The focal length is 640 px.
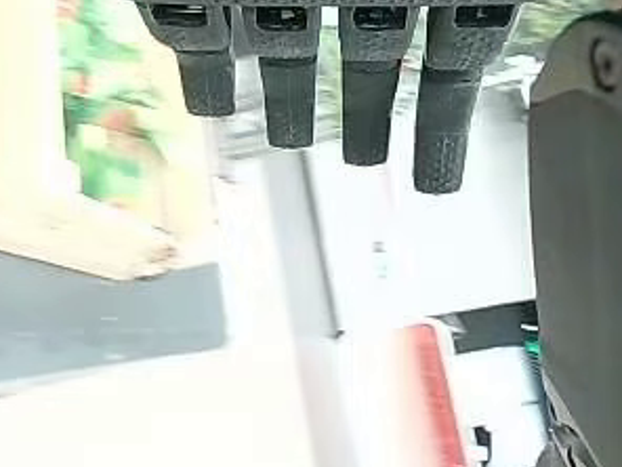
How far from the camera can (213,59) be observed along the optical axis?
0.151 meters

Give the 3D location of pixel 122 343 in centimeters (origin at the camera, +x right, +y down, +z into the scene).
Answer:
(-22.4, 13.1, 77.0)

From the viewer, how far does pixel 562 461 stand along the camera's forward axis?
10.4 centimetres

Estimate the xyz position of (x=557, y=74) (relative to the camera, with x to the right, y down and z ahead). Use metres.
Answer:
(0.028, -0.018, 0.071)

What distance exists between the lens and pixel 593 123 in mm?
66

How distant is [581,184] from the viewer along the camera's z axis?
2.84 inches

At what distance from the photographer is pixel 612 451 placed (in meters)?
0.084

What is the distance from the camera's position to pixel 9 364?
0.553 m

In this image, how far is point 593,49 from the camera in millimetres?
63

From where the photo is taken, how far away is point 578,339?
0.084 meters

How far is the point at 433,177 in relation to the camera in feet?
0.609
